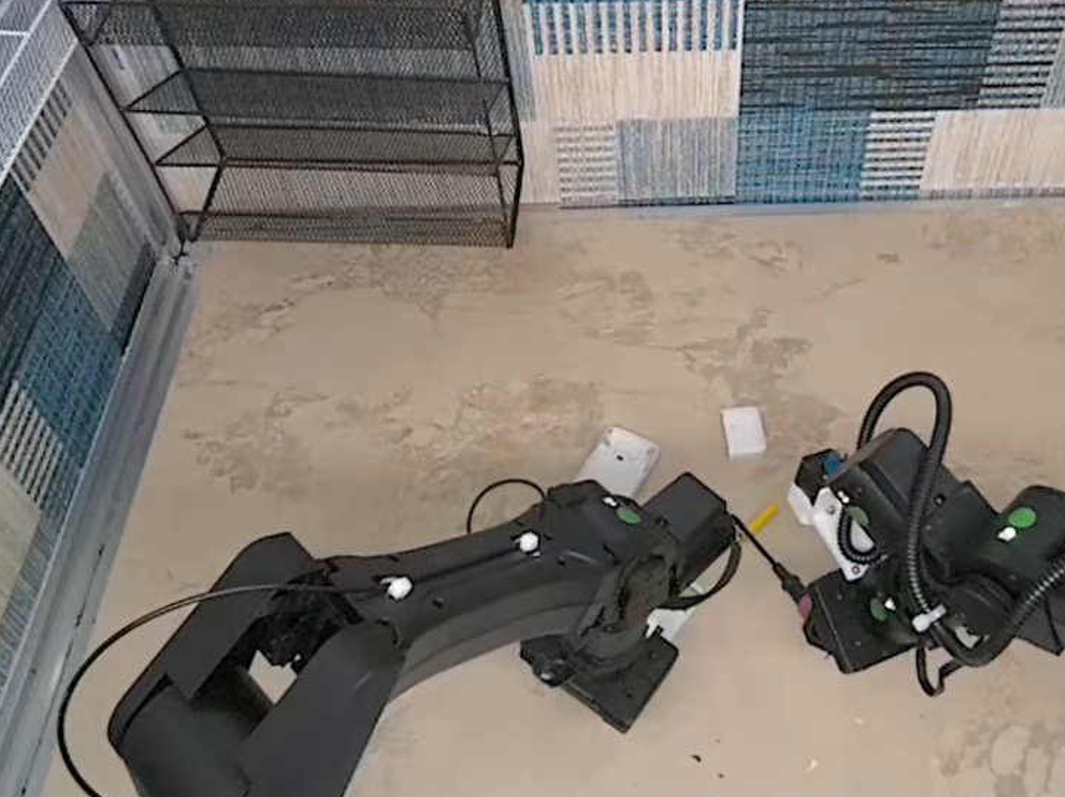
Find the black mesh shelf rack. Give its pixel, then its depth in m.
(293, 79), 1.125 m
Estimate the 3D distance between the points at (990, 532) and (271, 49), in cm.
83.6
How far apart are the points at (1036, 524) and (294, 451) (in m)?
0.70
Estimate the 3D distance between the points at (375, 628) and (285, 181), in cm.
84.3
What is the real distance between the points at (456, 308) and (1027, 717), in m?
0.66
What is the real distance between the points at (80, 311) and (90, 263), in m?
0.05
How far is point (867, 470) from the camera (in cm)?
68.0
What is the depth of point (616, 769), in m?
0.86
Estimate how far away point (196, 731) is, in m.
0.48
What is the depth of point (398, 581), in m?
0.52
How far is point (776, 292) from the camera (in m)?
1.17
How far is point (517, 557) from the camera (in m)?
0.59
